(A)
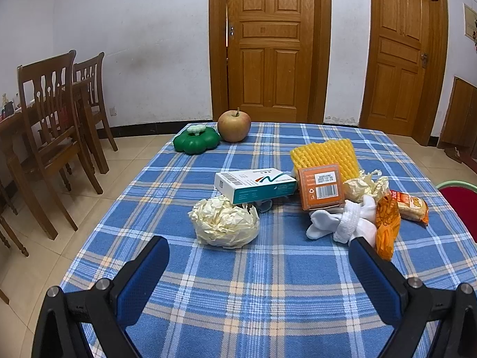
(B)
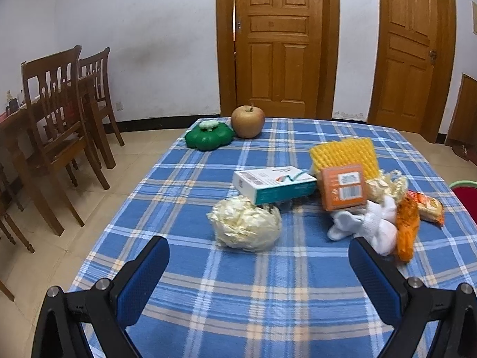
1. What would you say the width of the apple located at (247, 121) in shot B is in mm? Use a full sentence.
The width of the apple located at (247, 121) in shot B is 66 mm.
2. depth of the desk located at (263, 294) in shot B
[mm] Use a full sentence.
The camera's distance to the desk located at (263, 294) in shot B comes out to 166 mm.
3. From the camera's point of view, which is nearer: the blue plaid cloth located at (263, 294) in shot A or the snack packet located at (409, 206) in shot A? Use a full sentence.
For the blue plaid cloth located at (263, 294) in shot A versus the snack packet located at (409, 206) in shot A, closer to the camera is the blue plaid cloth.
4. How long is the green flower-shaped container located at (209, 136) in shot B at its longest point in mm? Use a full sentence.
The actual length of the green flower-shaped container located at (209, 136) in shot B is close to 94 mm.
